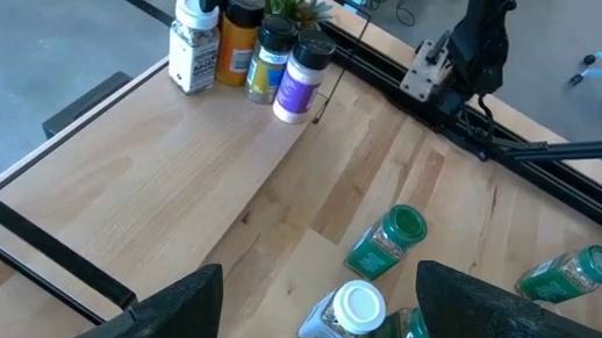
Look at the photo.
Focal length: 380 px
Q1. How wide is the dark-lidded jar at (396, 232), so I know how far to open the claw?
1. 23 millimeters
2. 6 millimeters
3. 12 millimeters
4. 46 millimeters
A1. 4

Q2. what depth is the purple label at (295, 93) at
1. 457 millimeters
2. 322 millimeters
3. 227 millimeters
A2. 1

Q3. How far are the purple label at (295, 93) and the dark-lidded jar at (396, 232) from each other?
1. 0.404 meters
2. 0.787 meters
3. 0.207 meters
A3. 3

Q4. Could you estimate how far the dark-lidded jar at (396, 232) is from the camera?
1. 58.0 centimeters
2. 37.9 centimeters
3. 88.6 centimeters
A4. 2

